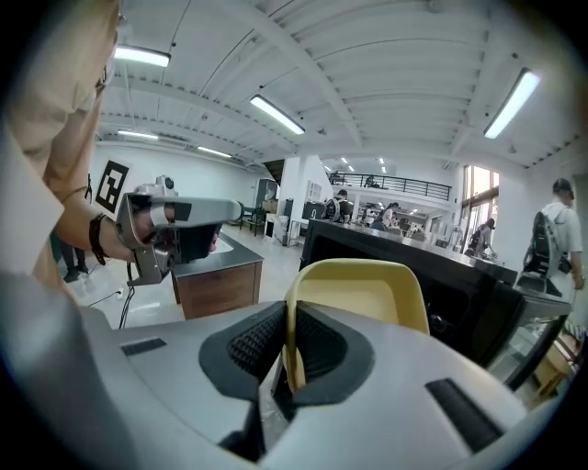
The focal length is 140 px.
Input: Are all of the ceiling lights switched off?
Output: No, the ceiling lights are switched on.
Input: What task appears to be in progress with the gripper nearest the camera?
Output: Gripping or moving a yellow container
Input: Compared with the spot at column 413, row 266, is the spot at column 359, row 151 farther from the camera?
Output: Yes
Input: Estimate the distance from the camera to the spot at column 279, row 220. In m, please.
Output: 3.78
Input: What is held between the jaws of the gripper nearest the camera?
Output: The rim of a yellow container
